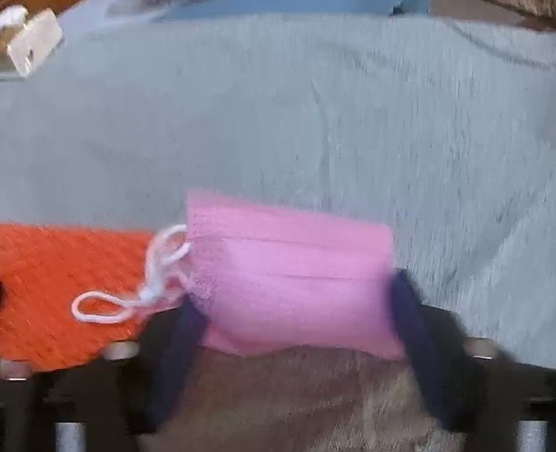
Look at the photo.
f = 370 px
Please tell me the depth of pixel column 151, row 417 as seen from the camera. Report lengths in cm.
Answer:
6.7
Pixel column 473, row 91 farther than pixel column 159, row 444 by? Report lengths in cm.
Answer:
7.2
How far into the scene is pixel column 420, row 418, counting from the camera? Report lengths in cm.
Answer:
10.7
